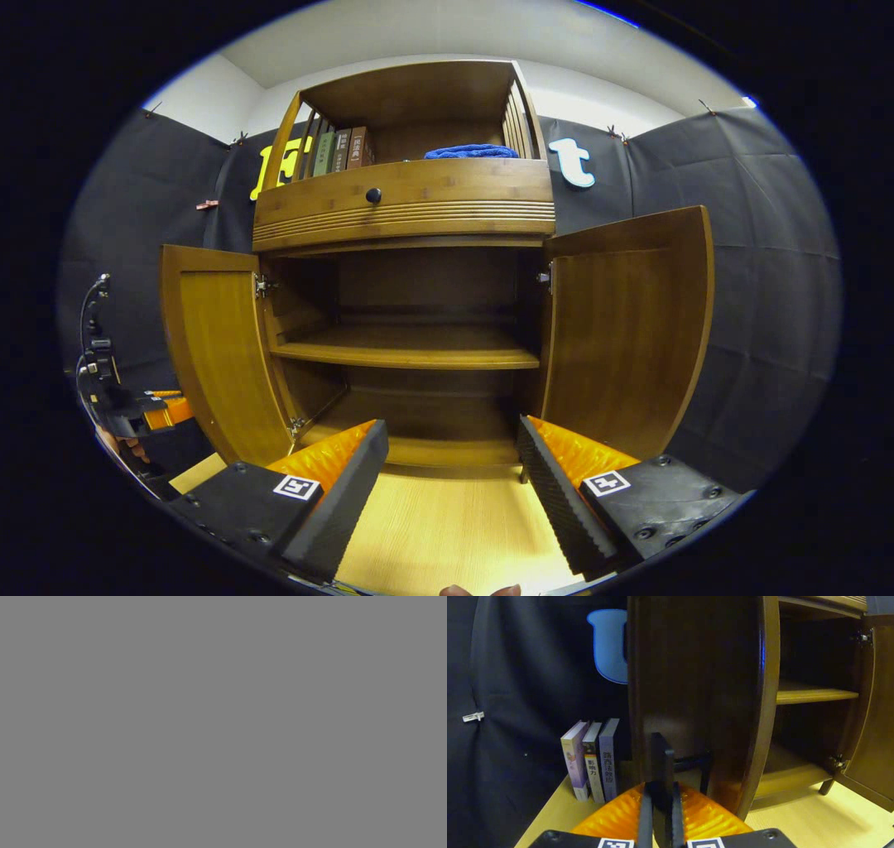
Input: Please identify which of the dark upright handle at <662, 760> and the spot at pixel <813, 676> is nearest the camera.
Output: the dark upright handle at <662, 760>
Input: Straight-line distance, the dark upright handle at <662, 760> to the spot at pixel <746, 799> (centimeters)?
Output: ~6.2 centimetres
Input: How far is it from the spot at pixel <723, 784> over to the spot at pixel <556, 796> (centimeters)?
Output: ~61.7 centimetres
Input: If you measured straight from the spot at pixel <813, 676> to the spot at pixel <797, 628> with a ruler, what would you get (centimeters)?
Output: ~21.8 centimetres
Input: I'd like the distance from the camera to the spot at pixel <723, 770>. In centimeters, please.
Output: ~13.8 centimetres
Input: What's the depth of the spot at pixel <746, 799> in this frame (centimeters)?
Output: ~12.5 centimetres
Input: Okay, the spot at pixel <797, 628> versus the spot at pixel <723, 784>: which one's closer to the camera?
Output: the spot at pixel <723, 784>
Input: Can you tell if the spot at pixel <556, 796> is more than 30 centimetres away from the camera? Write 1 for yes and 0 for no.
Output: 1
